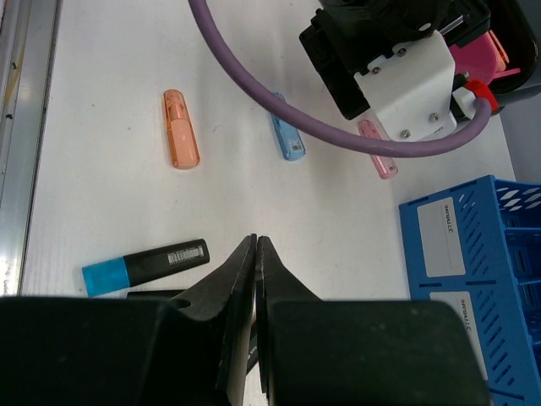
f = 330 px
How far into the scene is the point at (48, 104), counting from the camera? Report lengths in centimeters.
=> From the lens, the point at (48, 104) is about 29.7 centimeters away.
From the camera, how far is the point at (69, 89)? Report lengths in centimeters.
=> Along the camera's viewing axis, the point at (69, 89) is 30.8 centimeters out.
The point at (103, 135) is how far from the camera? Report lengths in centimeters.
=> From where the picture was taken, the point at (103, 135) is about 31.0 centimeters away.
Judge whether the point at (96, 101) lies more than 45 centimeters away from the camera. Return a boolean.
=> False
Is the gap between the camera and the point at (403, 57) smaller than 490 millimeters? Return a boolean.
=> True
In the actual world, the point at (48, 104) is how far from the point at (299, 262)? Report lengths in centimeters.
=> A string stretched from the point at (48, 104) to the point at (299, 262) would measure 28.6 centimeters.
